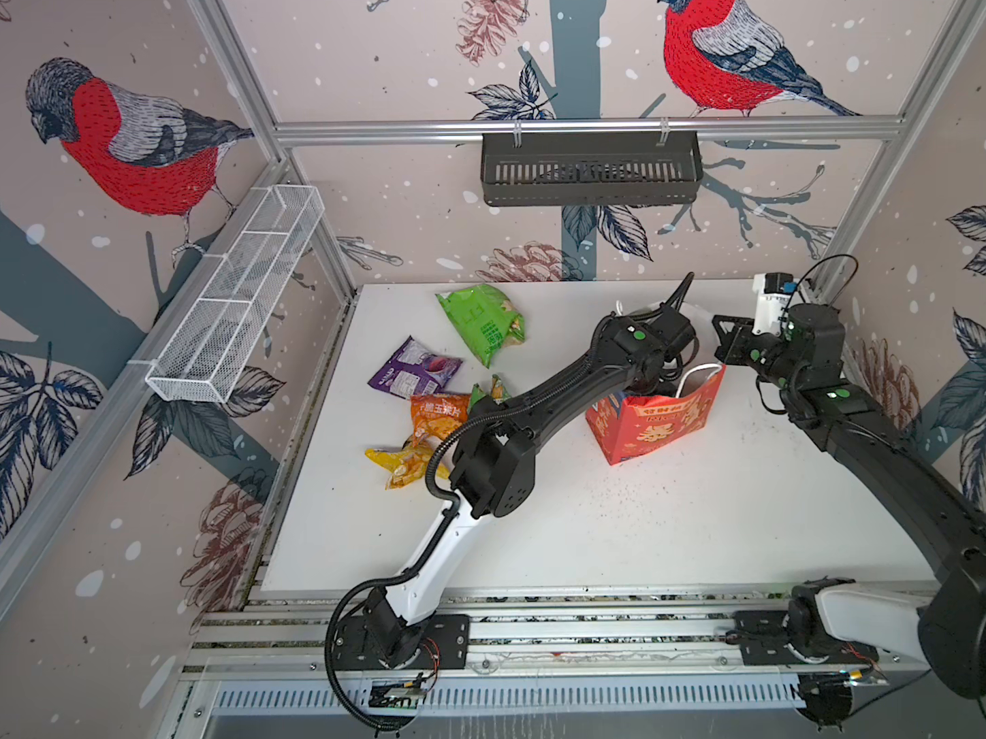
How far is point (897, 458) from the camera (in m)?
0.515
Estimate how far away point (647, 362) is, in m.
0.657
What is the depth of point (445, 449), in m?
0.495
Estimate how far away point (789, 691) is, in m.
0.708
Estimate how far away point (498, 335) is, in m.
1.050
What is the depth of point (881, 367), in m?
1.036
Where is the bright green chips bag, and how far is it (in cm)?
(490, 321), 106.4 cm
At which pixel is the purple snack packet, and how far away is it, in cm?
(411, 371), 102.0 cm
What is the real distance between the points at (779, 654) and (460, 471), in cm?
55.5
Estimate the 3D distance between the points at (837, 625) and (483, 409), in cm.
52.1
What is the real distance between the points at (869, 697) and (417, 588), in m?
0.650
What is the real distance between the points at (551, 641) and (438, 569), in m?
0.268
